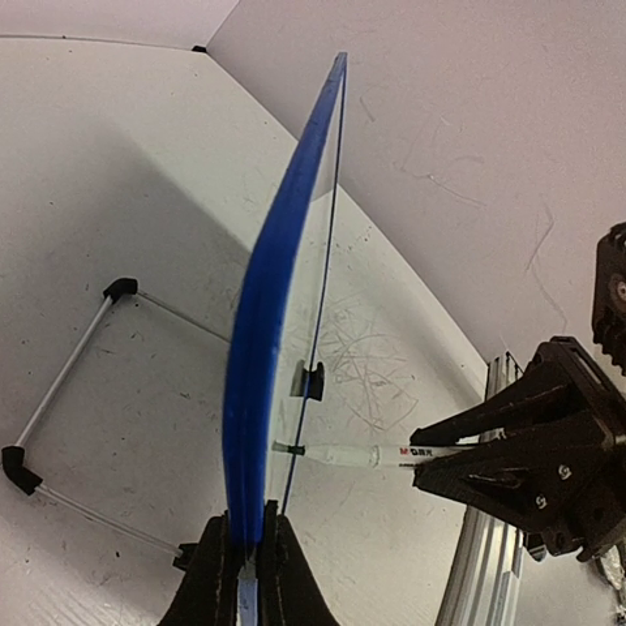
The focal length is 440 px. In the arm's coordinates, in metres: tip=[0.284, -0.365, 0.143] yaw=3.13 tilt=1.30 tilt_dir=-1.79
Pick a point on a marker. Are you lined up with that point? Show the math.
Marker: pixel (331, 455)
Where the gripper would land if it went straight down: (82, 581)
Error right in the image ≈ 0.056 m
Error up in the image ≈ 0.045 m
Image right, in the arm's axes = (cos(yaw), sin(yaw)) = (cos(3.13), sin(3.13)) = (-1.000, 0.012)
Image up, in the arm's axes = (-sin(yaw), cos(yaw)) = (-0.012, -1.000)
Move = error right × image right + error up × image up = 0.056 × (-1.000, 0.012) + 0.045 × (-0.012, -1.000) = (-0.057, -0.044) m
Target = tip + move = (0.284, -0.365) + (-0.057, -0.044) = (0.227, -0.409) m
Length of the move = √((-0.057)² + (-0.044)²) = 0.072 m
Lined up (within 0.02 m)? 0.072 ≥ 0.02, so no
